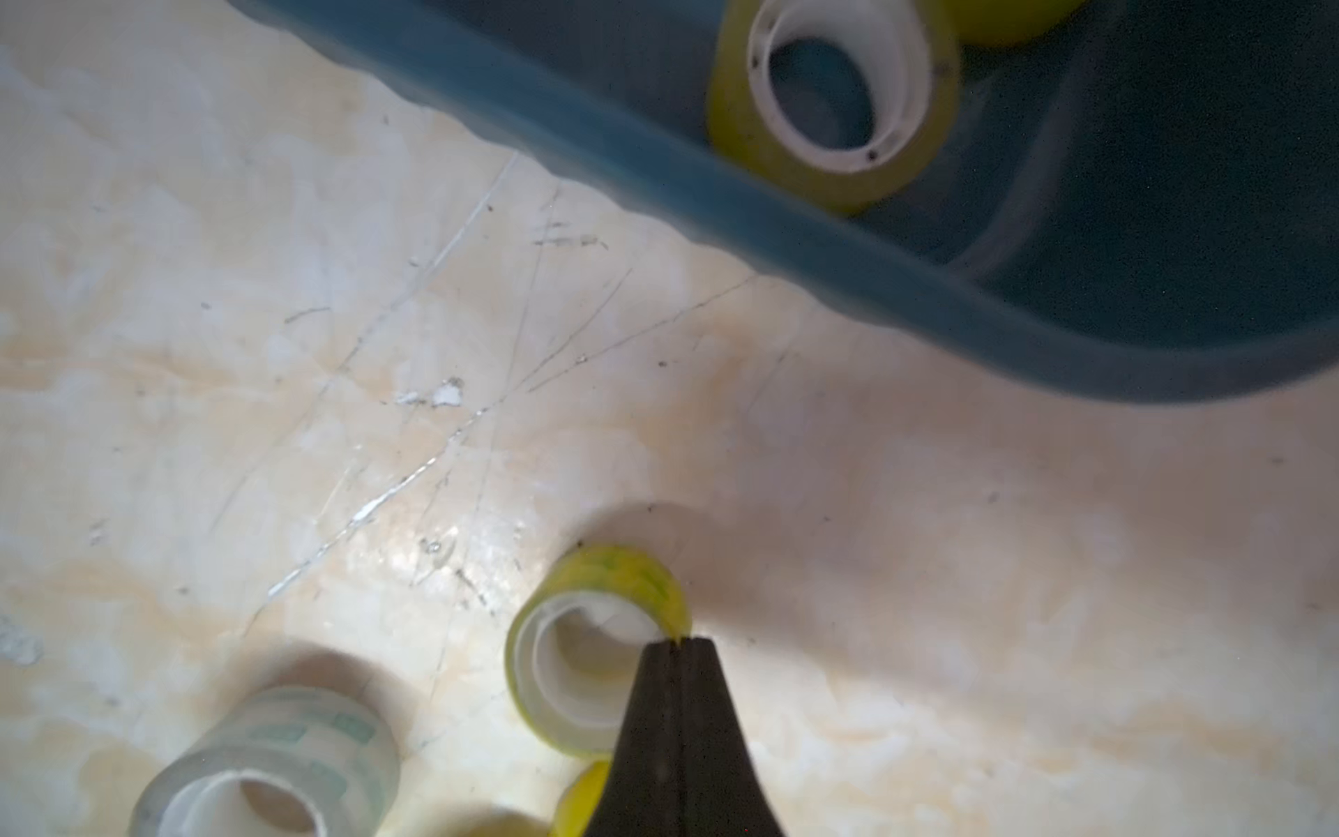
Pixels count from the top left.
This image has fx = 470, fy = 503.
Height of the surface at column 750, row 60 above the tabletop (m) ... 0.018
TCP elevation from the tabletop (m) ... 0.027
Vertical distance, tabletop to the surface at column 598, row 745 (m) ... 0.017
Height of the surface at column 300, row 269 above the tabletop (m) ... 0.000
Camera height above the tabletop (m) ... 0.116
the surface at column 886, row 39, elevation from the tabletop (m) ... 0.016
